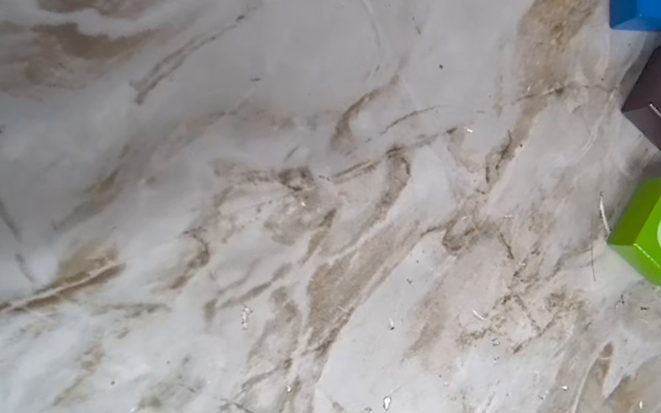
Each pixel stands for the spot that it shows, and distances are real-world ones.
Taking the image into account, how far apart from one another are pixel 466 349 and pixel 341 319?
5.0 centimetres

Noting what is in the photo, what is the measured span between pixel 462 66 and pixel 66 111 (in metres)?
0.126

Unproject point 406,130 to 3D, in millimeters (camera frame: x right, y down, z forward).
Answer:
(27, -23, 198)

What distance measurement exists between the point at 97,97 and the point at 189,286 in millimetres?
58

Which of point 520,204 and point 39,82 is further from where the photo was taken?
point 520,204

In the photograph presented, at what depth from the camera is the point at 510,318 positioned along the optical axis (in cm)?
20.7

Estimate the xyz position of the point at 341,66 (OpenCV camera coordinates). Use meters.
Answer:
(0.004, -0.041, 0.193)

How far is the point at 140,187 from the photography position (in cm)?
17.9

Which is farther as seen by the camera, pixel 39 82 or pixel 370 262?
pixel 370 262

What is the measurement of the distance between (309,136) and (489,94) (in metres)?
0.068

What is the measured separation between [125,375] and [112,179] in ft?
0.184

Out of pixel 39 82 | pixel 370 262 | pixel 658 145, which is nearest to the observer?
pixel 39 82

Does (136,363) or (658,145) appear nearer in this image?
(136,363)

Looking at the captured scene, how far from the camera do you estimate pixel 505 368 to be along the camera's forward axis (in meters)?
0.207

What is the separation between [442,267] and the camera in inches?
7.92

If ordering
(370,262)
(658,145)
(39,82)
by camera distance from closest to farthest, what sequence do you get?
(39,82), (370,262), (658,145)

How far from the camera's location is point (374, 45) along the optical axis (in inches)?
7.70

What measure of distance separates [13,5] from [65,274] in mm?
71

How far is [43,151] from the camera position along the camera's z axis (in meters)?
0.173

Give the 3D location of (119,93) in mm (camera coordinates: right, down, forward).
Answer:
(-61, -29, 178)

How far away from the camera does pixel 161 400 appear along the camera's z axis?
0.588 feet

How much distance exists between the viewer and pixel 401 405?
0.197m

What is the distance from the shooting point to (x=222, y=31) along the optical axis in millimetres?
185
